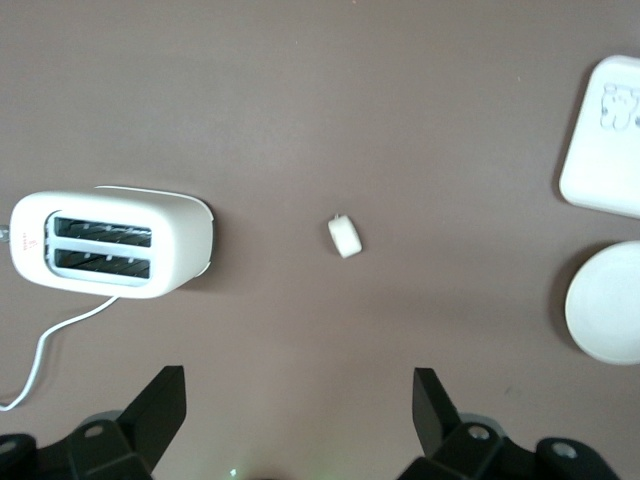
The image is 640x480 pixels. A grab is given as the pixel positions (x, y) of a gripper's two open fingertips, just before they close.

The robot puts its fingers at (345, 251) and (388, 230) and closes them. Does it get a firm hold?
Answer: No

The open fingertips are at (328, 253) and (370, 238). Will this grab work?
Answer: Yes

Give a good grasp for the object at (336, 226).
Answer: [[328, 241], [361, 228]]

